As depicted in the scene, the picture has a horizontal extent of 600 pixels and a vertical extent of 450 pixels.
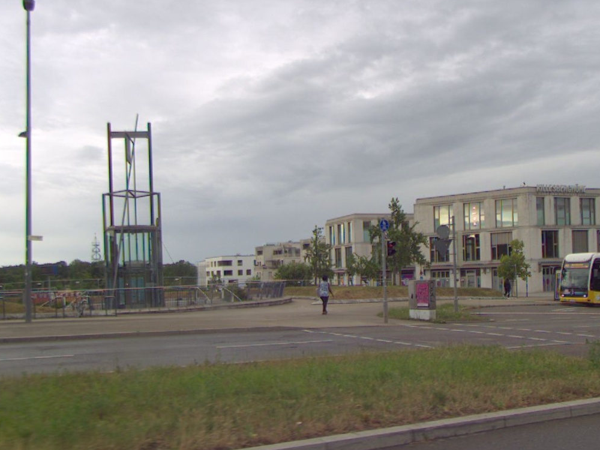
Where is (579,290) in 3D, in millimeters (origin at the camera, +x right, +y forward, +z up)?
(17708, 36958, -3994)

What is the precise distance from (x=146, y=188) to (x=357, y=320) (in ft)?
80.4

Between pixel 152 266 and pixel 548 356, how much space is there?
32668 millimetres

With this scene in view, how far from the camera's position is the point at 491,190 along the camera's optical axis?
74720 mm

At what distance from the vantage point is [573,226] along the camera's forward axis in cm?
7542

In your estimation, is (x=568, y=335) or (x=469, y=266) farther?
(x=469, y=266)

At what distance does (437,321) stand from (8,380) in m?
14.5

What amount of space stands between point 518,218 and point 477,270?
8.14m

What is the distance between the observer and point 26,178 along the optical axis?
1918 centimetres

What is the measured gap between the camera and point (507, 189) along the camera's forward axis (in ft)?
241

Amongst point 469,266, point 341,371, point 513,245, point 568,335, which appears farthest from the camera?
point 469,266

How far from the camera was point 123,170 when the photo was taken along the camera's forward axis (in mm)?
37943

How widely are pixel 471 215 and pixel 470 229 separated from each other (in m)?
1.77

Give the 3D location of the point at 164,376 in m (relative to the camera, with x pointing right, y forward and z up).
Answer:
(-1.69, 7.22, -1.80)

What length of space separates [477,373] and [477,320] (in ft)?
41.4

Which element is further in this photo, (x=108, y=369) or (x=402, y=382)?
(x=108, y=369)

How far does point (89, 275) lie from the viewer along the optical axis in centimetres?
4889

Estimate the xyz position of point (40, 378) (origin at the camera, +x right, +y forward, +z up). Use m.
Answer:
(-3.16, 7.13, -1.80)

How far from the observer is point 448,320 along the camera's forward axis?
1968 cm

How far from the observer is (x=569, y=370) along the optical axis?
329 inches

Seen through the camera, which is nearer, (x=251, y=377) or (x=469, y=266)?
(x=251, y=377)

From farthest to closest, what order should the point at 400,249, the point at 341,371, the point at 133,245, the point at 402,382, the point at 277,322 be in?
the point at 400,249, the point at 133,245, the point at 277,322, the point at 341,371, the point at 402,382

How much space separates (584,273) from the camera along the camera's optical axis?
121 feet
